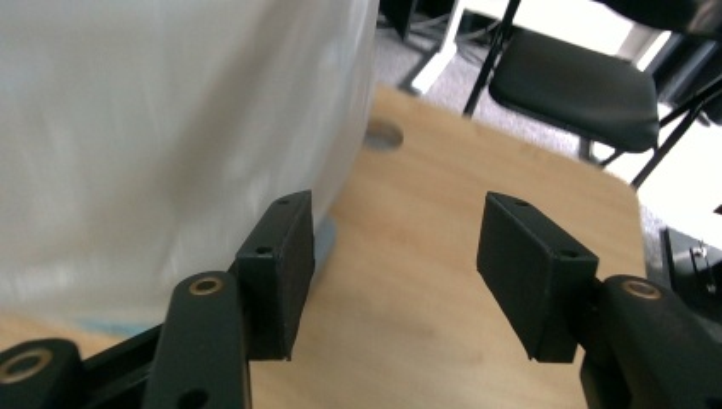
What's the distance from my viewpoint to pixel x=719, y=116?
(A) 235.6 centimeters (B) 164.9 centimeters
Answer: B
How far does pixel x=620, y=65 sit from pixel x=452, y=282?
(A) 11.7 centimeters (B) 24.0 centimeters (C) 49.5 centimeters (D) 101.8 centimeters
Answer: D
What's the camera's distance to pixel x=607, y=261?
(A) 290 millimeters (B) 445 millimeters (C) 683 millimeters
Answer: A
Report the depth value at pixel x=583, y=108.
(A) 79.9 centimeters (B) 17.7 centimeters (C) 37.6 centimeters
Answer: A
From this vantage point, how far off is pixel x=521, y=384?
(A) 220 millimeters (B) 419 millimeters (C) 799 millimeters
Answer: A
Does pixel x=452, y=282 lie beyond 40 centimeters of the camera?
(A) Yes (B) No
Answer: B
